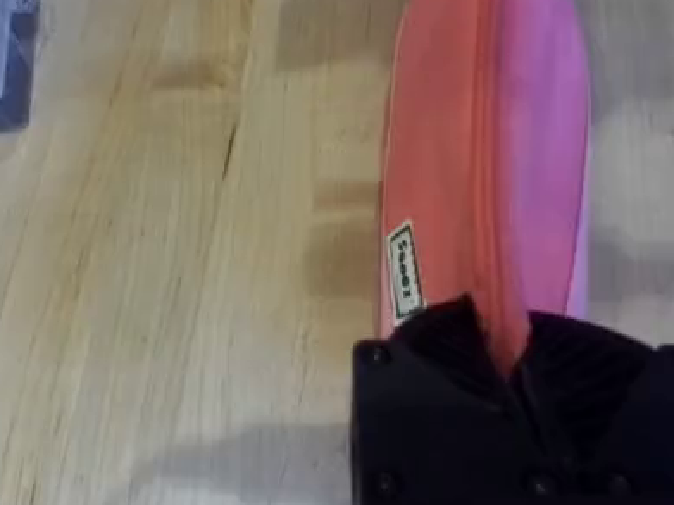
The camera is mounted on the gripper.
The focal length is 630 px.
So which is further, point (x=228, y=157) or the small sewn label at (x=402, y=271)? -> Point (x=228, y=157)
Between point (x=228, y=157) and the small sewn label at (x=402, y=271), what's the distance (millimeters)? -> 125 mm
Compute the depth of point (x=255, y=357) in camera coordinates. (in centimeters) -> 27.1 cm
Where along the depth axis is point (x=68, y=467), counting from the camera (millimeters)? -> 260 mm
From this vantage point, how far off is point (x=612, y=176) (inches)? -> 11.4 in
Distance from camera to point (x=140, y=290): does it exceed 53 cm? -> Nope
